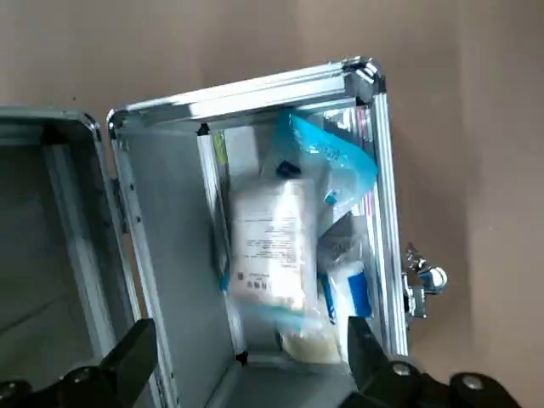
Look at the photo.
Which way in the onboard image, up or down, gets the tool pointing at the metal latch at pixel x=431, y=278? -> up
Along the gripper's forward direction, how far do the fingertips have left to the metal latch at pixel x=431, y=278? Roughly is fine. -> about 1 inch
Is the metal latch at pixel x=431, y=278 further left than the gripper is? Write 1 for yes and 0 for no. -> 0
